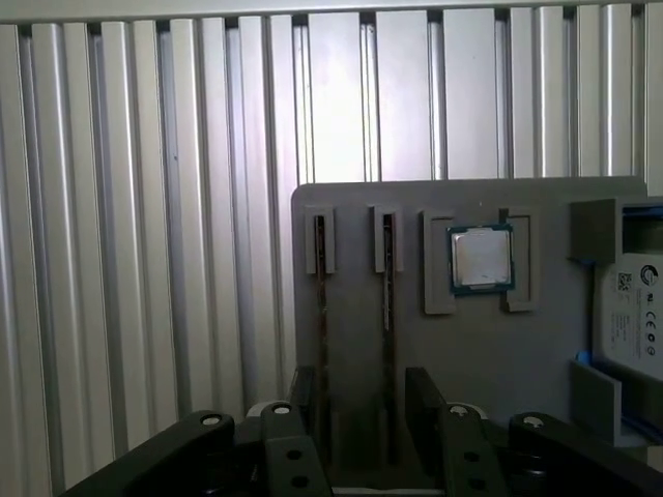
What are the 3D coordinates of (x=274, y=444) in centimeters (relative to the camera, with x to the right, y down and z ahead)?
(-1.3, 4.4, 9.2)

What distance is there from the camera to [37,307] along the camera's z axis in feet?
0.805

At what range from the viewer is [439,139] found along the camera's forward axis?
0.240 m

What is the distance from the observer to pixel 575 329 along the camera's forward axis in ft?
0.784

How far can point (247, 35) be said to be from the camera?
0.782 ft

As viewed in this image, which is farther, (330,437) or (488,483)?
(330,437)

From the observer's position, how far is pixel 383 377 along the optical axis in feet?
0.788

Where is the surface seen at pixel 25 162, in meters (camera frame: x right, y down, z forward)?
(-0.183, -0.054, 0.241)

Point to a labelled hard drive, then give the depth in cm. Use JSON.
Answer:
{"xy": [631, 322], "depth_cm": 20.4}

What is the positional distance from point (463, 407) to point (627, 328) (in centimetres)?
14.8

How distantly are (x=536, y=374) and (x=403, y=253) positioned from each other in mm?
108

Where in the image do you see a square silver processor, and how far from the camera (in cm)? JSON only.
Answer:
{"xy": [482, 258], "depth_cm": 22.5}

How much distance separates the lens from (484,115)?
0.785 ft

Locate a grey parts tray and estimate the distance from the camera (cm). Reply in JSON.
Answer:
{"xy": [342, 207], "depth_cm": 23.5}

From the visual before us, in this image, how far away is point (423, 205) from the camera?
0.234 metres

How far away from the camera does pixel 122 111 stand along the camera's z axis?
240 mm

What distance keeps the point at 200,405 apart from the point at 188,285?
2.92 inches

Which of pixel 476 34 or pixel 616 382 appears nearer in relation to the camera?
pixel 616 382

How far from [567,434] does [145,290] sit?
0.225 m

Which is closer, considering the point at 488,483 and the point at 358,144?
the point at 488,483
